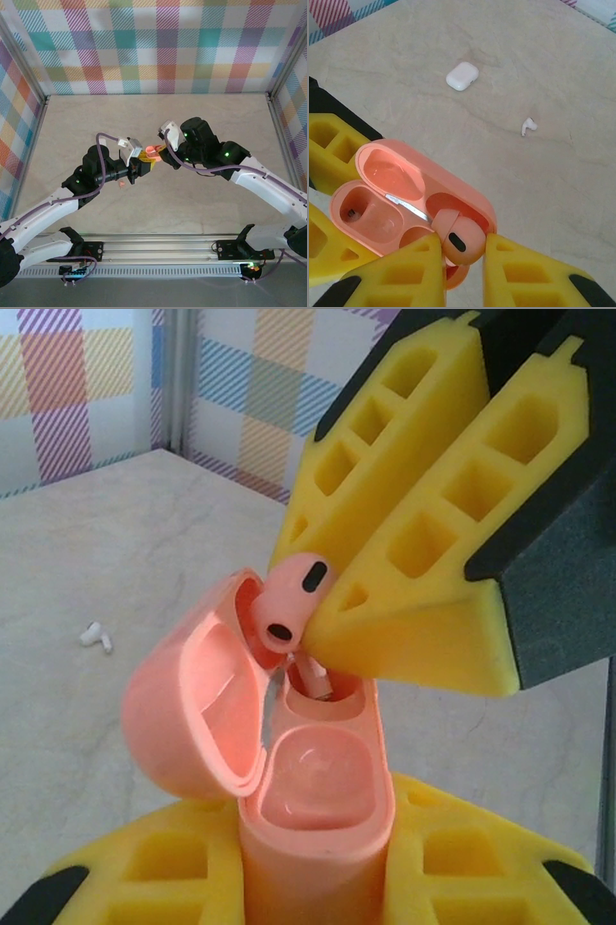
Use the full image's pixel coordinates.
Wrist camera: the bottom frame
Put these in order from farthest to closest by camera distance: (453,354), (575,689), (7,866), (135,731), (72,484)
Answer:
1. (72,484)
2. (575,689)
3. (7,866)
4. (453,354)
5. (135,731)

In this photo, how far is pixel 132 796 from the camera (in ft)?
1.135

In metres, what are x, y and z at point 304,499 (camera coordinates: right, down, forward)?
(-0.001, -0.025, 0.107)

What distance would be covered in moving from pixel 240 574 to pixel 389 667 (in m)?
0.033

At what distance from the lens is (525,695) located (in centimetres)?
51.7

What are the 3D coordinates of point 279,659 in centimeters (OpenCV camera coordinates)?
(-0.5, 0.8, 9.3)

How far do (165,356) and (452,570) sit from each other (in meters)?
0.829

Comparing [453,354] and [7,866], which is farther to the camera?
[7,866]

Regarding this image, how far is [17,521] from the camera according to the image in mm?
571

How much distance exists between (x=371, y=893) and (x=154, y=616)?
0.461 metres

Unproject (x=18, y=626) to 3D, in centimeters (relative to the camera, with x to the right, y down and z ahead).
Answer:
(-25.8, 0.9, 44.6)

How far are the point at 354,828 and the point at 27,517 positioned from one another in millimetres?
631

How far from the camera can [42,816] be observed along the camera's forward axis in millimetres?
323

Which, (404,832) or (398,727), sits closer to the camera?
(404,832)

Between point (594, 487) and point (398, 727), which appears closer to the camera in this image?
point (594, 487)

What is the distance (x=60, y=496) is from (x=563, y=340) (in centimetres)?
66.5

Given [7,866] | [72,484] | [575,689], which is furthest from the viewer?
[72,484]

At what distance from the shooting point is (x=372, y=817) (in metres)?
0.064

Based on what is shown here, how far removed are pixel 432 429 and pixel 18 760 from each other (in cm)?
36.5

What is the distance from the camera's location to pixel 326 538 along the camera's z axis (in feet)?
0.333

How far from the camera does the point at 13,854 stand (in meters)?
0.301

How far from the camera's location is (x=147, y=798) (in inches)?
13.68

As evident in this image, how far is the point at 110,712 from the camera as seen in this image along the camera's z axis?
396 millimetres
